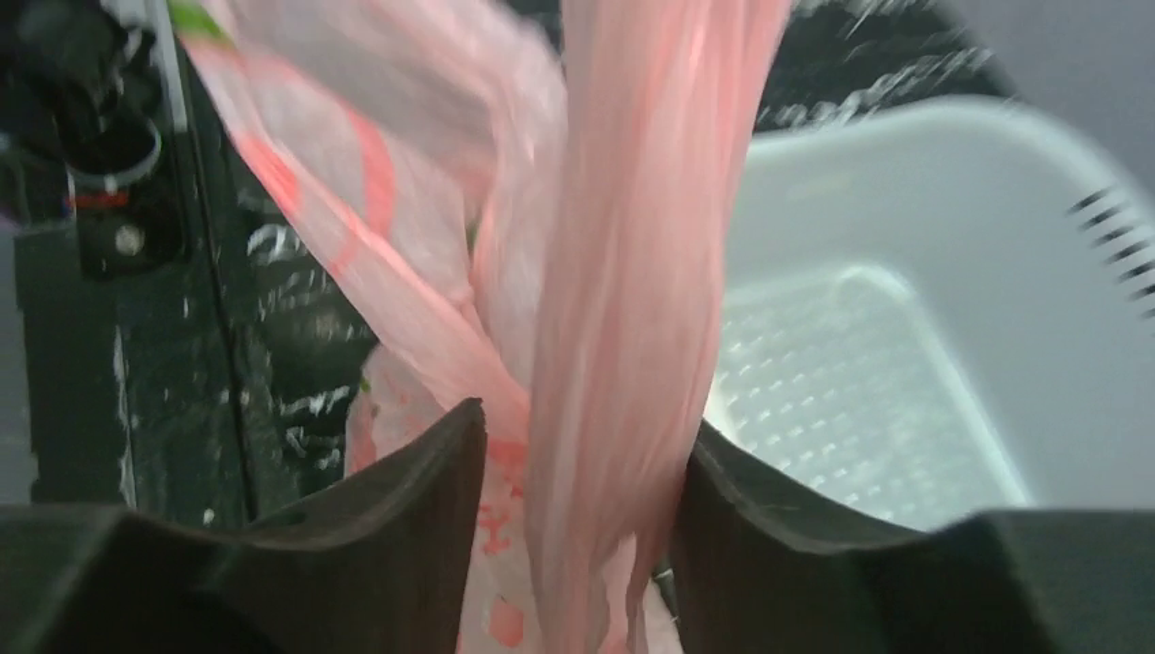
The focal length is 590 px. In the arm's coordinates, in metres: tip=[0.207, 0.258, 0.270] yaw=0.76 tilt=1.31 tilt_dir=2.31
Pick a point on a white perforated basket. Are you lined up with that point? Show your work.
White perforated basket: pixel (936, 378)
Spot straight below the gripper: (538, 528)
Gap right in the picture ~ 0.297 m
Gap up in the picture ~ 0.107 m
Picture right, in the arm's axes = (cos(yaw), sin(yaw)) = (cos(0.76), sin(0.76)) = (0.725, 0.689)
Picture up, in the arm's axes = (-sin(yaw), cos(yaw)) = (-0.689, 0.725)
Move = gap right * picture right + gap up * picture up = 0.297 * (0.725, 0.689) + 0.107 * (-0.689, 0.725) = (0.142, 0.282) m
New position = tip + move = (0.207, 0.258) + (0.142, 0.282) = (0.349, 0.540) m
Length of the move = sqrt(0.142**2 + 0.282**2) = 0.316 m
Lined up (within 0.02 m)? 0.316 >= 0.02, so no
